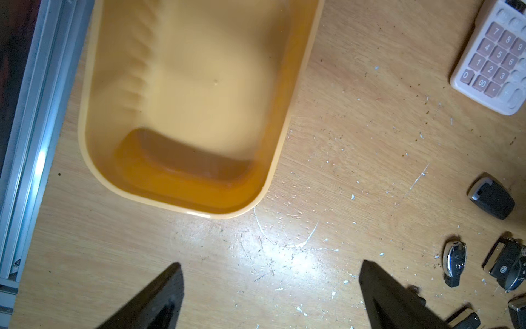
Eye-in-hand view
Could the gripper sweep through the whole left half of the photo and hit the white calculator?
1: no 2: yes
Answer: 1
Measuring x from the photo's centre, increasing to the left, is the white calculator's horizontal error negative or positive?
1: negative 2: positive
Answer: 1
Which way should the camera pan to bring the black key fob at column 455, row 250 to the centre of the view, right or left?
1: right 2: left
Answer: 1
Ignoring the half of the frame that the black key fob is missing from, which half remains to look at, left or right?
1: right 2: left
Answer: 1
